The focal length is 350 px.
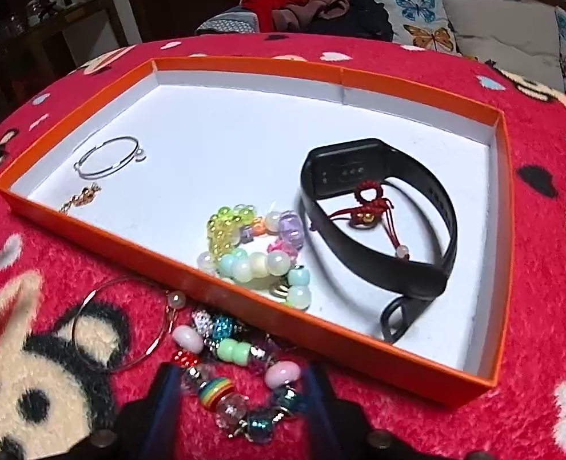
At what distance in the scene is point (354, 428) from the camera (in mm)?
80

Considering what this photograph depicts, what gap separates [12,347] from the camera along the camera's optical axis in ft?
0.429

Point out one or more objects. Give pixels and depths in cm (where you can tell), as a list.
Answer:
- bead bracelet (237,379)
- orange box (358,351): 10.5 cm

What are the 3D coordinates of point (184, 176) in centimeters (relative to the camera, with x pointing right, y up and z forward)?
(-5.8, 3.3, 20.4)

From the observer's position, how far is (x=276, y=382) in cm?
11.4

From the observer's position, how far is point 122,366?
0.123 m

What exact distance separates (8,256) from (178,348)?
0.148 meters

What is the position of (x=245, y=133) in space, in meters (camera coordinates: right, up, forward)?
(-0.024, 0.066, 0.231)

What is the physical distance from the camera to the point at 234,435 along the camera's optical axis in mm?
105

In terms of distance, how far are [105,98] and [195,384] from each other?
25.9cm

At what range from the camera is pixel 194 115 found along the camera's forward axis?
10.15 inches

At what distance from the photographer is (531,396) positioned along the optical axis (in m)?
0.105

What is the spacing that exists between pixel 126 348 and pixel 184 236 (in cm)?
6.3

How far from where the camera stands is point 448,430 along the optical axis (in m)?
0.102

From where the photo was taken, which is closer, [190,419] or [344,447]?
[344,447]

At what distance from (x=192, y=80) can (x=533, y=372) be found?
1.071ft

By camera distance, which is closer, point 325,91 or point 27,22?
point 325,91

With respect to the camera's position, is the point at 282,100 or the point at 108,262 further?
the point at 282,100
